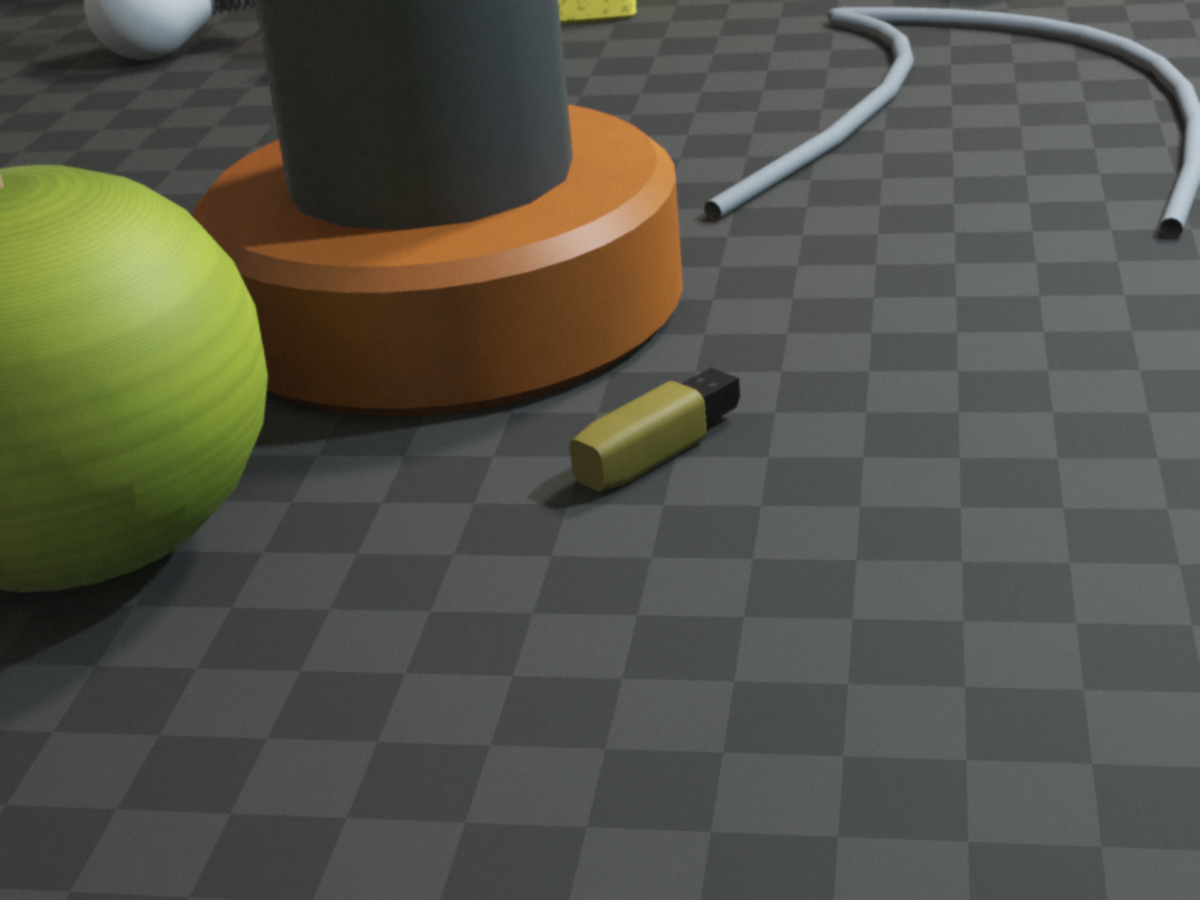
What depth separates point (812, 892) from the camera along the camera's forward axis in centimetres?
26.8

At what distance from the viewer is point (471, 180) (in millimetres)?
402

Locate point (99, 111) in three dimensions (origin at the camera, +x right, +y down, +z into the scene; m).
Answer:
(-0.162, -0.109, 0.610)

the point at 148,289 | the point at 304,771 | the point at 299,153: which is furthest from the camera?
the point at 299,153

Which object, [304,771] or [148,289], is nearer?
[304,771]

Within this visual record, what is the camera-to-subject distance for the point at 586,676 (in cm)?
31.8

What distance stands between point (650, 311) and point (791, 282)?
1.84 inches

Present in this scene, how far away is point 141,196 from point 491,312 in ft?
0.266

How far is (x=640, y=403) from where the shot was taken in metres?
0.376

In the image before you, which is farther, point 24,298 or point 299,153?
point 299,153

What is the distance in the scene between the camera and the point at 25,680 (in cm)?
33.0

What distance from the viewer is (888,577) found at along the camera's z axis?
336 mm

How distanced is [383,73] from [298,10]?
2.2 centimetres

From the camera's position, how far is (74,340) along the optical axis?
1.029 ft

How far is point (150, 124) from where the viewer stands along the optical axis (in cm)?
59.4

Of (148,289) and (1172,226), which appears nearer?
(148,289)

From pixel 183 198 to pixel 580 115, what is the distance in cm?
13.5

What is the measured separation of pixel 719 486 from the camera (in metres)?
0.369

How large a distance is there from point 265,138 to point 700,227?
0.524 feet

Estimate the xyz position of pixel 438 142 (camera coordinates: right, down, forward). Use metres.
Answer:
(-0.034, -0.065, 0.397)

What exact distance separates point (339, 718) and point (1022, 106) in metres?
0.317

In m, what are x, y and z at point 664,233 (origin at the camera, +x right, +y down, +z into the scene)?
(0.014, -0.048, 0.420)

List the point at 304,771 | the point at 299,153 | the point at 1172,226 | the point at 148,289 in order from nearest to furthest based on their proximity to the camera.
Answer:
the point at 304,771 < the point at 148,289 < the point at 299,153 < the point at 1172,226
